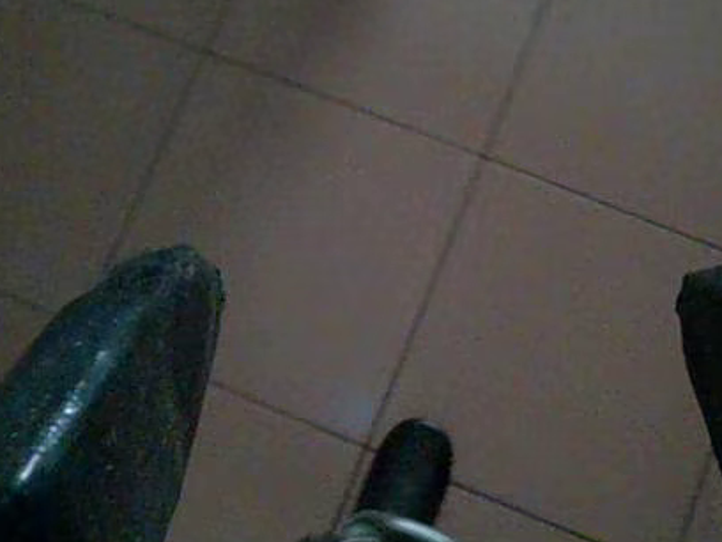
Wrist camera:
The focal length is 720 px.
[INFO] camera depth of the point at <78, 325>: 74mm
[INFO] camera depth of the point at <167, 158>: 718mm
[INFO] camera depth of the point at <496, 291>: 680mm
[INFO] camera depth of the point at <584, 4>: 709mm
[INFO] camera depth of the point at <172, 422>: 85mm
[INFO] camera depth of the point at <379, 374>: 674mm
